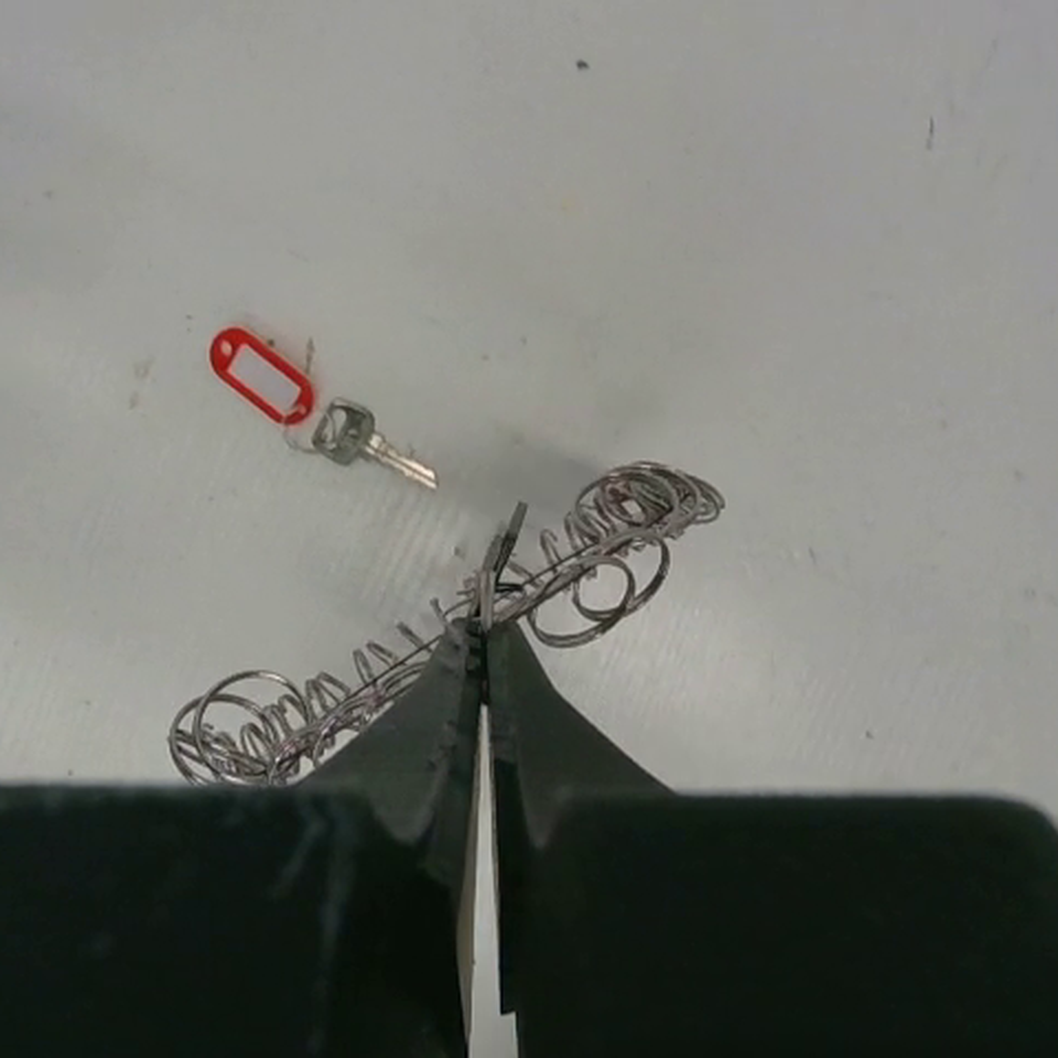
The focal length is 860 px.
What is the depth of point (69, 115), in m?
0.348
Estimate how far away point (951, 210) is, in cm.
34.1
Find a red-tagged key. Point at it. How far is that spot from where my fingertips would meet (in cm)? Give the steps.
Where the fingertips would meet: pixel (486, 637), depth ≈ 14.9 cm
Red-tagged key: pixel (250, 364), depth ≈ 34.3 cm
Ahead = object depth − fingertip depth = 34.3 − 14.9 = 19.4 cm
Right of the fingertips ≈ -9.7 cm
Down from the fingertips ≈ -8.6 cm
Distance = √(ahead² + right² + down²) = √(19.4² + (-9.7)² + (-8.6)²) = 23.3 cm
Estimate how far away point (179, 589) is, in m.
0.344
